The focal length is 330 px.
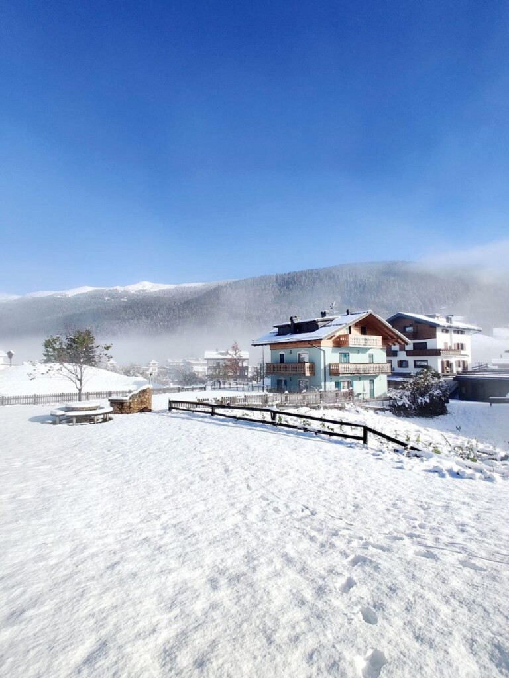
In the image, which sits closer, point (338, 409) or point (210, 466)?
point (210, 466)

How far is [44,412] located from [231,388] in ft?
82.7

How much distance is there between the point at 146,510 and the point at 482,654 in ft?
16.6

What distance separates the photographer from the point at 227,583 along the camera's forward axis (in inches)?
151

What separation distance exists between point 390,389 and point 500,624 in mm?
41146

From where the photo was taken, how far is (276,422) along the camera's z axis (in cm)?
1550

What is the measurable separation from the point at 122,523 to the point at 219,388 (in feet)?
123

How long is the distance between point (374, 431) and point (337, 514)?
7.05 meters

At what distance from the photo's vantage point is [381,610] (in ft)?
11.2

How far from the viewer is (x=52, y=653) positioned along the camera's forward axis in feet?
9.29

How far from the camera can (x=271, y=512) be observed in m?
5.98

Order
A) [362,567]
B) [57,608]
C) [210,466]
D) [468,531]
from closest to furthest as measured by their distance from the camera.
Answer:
[57,608]
[362,567]
[468,531]
[210,466]

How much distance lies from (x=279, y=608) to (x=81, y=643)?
1.89 metres

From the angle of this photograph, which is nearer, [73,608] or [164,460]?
[73,608]

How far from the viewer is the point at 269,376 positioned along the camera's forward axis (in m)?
42.1

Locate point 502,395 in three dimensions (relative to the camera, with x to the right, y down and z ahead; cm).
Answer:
(2799, 639, 3684)

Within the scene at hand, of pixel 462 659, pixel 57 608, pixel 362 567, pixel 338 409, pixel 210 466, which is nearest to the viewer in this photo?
pixel 462 659

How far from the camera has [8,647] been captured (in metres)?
2.93

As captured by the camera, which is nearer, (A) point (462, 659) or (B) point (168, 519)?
(A) point (462, 659)

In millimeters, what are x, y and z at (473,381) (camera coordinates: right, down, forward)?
(26856, 5160, 40062)

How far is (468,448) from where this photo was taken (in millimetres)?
14719

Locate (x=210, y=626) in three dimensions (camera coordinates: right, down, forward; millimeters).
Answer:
(-428, 2789, 3172)

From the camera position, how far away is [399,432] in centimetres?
2408
